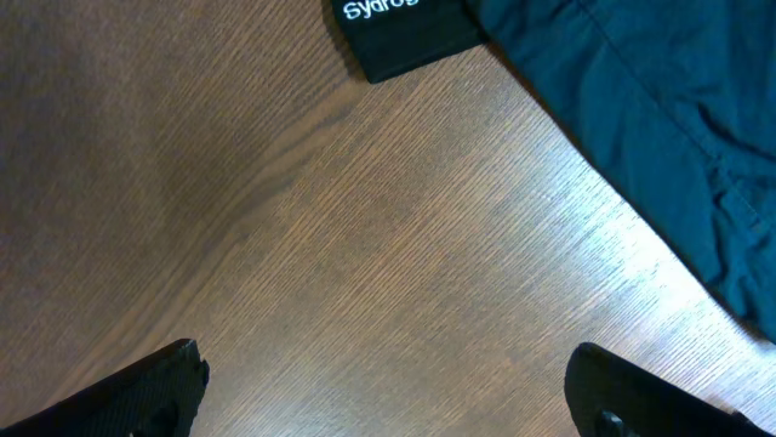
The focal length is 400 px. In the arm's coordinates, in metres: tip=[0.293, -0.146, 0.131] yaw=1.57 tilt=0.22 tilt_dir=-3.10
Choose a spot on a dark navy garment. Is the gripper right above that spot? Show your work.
Dark navy garment: pixel (648, 71)
Where the gripper would land: (388, 226)
Gap right in the picture ≈ 0.141 m
Gap up in the picture ≈ 0.088 m
Picture right, in the arm's axes = (cos(yaw), sin(yaw)) = (cos(1.57), sin(1.57)) = (0.001, 1.000)
Picture up, in the arm's axes = (-sin(yaw), cos(yaw)) = (-1.000, 0.001)
Move = gap right × picture right + gap up × picture up = 0.141 × (0.001, 1.000) + 0.088 × (-1.000, 0.001) = (-0.088, 0.141) m
Goal = tip + move = (0.293, -0.146) + (-0.088, 0.141) = (0.205, -0.005) m
Distance to move = √((-0.088)² + 0.141²) = 0.166 m
Lined up (within 0.02 m)? 0.166 ≥ 0.02, so no
